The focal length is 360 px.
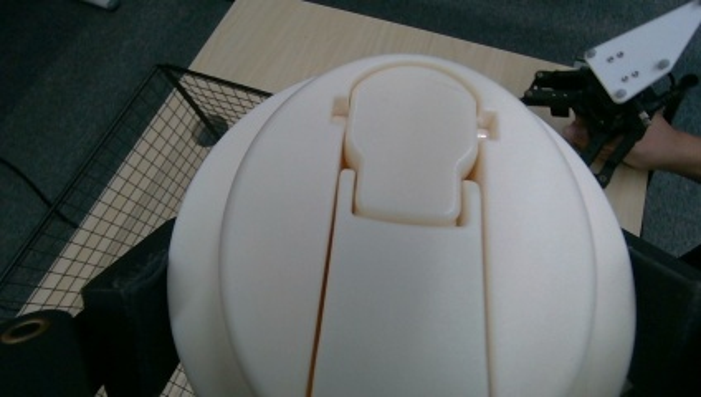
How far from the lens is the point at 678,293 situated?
6.2 centimetres

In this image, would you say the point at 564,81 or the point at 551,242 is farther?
the point at 564,81

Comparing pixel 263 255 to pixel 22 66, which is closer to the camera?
pixel 263 255

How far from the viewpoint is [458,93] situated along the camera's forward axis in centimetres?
7.4

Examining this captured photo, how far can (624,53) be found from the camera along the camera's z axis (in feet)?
0.947

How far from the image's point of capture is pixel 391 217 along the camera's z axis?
6.2cm

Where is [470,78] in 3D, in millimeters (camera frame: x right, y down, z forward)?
(26, -26, 77)

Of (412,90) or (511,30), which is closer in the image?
(412,90)

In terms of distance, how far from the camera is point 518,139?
0.229ft

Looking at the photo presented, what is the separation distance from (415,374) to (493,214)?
0.029 m

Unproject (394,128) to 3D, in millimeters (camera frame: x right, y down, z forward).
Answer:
(9, -14, 70)

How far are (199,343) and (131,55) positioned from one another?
1673 mm

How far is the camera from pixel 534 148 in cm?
6.9

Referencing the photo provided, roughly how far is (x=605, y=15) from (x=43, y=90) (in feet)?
6.906

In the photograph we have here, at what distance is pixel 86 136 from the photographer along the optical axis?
126.7cm

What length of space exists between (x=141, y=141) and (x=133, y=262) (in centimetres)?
48.3

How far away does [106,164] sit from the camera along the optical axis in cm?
121.2

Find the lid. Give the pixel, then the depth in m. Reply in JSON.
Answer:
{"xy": [405, 240], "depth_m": 0.060}
